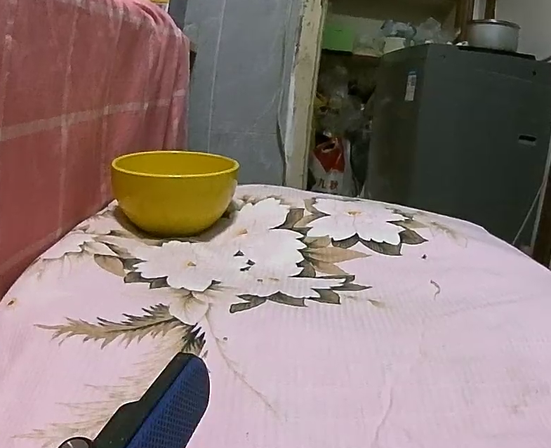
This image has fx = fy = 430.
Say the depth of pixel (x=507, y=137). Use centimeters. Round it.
I'd say 120 centimeters.

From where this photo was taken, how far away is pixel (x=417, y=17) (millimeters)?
Approximately 1970 millimeters.

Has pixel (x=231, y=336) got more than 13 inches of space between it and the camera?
No

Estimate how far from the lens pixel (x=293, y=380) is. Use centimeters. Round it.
21 centimeters or so.

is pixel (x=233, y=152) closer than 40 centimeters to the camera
No

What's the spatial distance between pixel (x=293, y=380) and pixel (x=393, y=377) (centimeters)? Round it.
They're about 5 centimeters apart.

